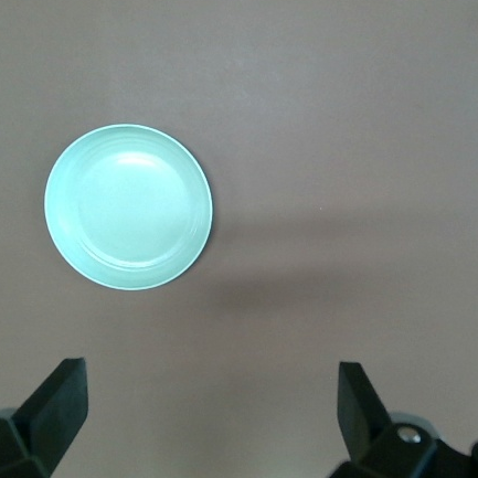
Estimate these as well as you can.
To bring the tool in line with the blue plate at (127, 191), nudge it left.
In the gripper's forward direction, the gap from the tips to the blue plate measures 14.4 inches.
The gripper, to aim squarely at the blue plate, must move in the image up.
